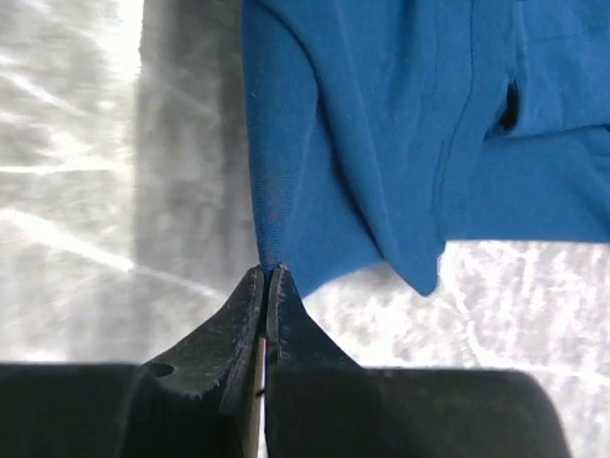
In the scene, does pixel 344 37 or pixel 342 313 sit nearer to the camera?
pixel 344 37

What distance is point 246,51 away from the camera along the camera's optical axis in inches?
7.77

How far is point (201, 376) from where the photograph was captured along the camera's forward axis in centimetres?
7.2

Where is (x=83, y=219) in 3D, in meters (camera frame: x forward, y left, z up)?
(0.205, 0.095, 0.004)

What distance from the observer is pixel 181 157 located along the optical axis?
0.722 ft

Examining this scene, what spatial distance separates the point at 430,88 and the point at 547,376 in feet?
0.878

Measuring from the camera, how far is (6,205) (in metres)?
0.190

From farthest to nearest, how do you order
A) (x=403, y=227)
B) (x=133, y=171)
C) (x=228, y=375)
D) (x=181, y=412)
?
(x=403, y=227) → (x=133, y=171) → (x=228, y=375) → (x=181, y=412)

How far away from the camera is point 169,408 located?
4.2 centimetres

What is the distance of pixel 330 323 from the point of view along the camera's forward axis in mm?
280

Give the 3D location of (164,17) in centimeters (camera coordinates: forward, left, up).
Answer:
(20.5, 6.1, 9.1)

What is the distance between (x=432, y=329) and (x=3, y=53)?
0.910ft

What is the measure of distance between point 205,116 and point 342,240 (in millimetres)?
91

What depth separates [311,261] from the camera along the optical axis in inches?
9.50

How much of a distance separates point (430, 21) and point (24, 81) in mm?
193

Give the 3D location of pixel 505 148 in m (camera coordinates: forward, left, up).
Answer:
(0.308, -0.125, 0.050)

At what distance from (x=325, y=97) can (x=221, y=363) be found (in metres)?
0.169

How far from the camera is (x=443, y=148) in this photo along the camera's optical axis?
10.90 inches

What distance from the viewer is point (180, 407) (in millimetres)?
44

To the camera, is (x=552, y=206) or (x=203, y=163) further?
(x=552, y=206)

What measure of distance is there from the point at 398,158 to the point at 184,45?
0.123 meters

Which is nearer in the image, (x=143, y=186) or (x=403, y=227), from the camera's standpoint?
(x=143, y=186)

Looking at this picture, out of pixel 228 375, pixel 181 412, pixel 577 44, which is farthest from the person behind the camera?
pixel 577 44
